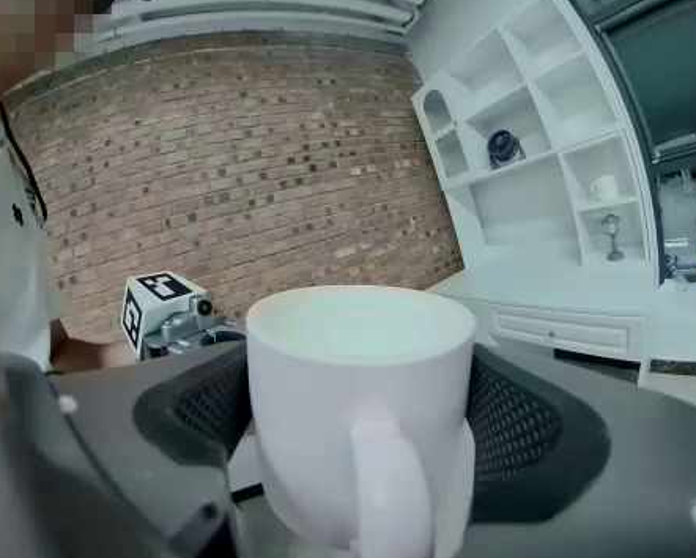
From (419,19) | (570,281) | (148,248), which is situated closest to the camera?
(570,281)

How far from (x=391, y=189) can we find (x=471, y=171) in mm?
479

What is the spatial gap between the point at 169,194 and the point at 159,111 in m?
0.456

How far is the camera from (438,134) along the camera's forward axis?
1175 millimetres

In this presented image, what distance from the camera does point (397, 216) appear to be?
4.493 feet

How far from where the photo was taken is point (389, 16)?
3.229 feet

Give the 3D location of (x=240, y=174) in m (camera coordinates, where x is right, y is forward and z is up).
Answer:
(-0.529, 1.024, 0.488)

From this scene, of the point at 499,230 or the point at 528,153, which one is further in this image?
the point at 499,230

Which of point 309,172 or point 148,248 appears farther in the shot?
point 309,172

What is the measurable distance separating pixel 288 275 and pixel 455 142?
1210 mm

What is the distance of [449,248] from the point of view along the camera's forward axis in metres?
1.540

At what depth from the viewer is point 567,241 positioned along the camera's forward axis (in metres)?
0.997

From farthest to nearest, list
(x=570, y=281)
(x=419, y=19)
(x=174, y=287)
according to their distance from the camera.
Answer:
(x=419, y=19)
(x=570, y=281)
(x=174, y=287)

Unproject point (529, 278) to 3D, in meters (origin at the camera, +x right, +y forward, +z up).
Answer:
(0.824, 0.925, -0.024)

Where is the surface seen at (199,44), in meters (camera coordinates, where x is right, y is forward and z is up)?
(-0.886, 0.830, 1.267)

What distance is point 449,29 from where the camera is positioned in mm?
983

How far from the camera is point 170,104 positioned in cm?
84.4

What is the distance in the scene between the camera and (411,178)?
4.578ft

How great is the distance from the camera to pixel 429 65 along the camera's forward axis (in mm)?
1275

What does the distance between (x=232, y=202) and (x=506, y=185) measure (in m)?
1.544

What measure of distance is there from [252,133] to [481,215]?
1.502 metres

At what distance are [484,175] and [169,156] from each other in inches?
62.10

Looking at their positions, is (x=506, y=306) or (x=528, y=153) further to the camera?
(x=528, y=153)
